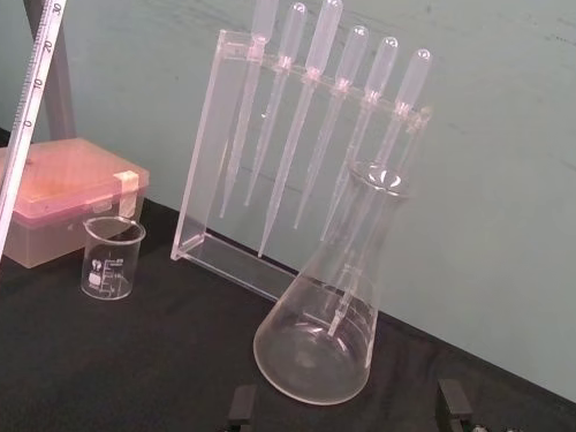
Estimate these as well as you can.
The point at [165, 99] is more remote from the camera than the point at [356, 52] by 43.5 cm.
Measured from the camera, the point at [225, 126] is 37.8 cm away.
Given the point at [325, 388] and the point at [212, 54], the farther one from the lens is the point at [212, 54].
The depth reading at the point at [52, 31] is 15.7 cm.
